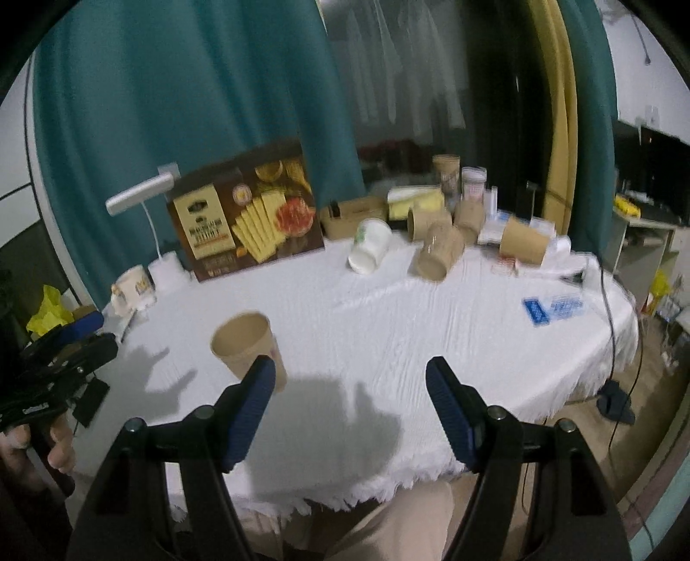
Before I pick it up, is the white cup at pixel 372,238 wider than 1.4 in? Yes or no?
Yes

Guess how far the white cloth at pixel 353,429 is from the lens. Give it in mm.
About 243 mm from the camera.

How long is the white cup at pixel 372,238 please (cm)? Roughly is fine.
Approximately 11 cm.

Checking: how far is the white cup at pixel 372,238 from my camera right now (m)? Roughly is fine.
Somewhere near 0.49 m.

